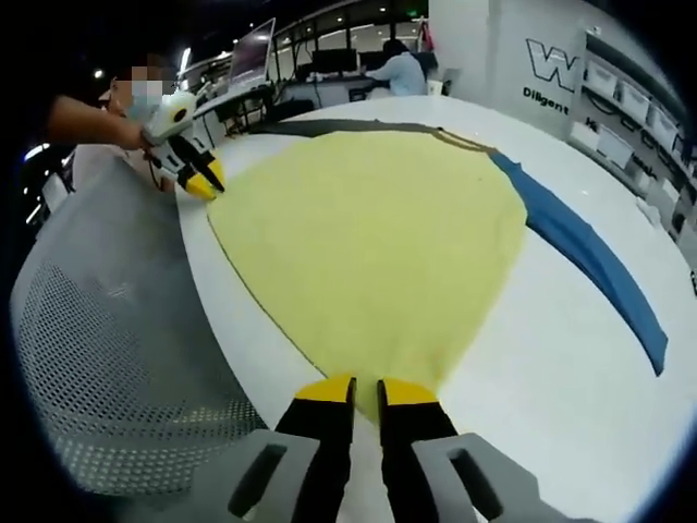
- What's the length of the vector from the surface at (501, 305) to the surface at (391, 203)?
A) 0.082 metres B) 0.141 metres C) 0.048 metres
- B
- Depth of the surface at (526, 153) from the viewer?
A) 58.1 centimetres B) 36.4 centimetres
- B
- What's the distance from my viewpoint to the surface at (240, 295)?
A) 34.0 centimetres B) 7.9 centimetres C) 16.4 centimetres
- C
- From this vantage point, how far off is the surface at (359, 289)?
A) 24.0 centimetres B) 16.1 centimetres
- B
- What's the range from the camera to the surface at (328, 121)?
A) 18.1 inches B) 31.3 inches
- A
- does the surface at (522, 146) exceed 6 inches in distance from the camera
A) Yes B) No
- A
